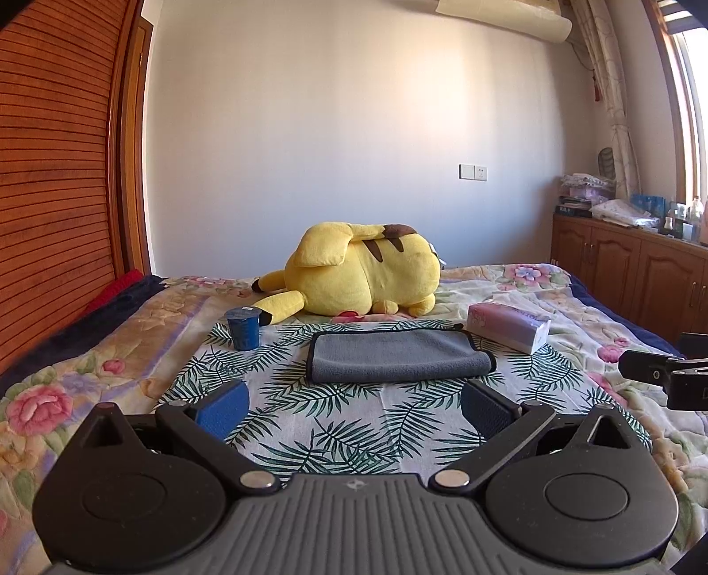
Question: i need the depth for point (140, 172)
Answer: Seen from the camera, point (140, 172) lies at a depth of 55.2 inches.

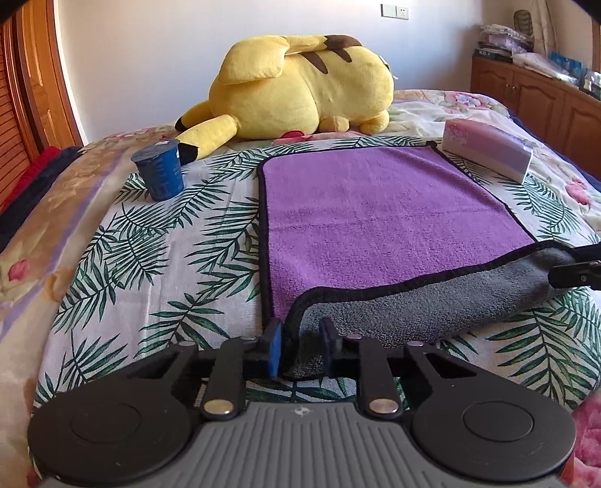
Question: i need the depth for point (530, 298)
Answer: Seen from the camera, point (530, 298) lies at a depth of 6.0 inches.

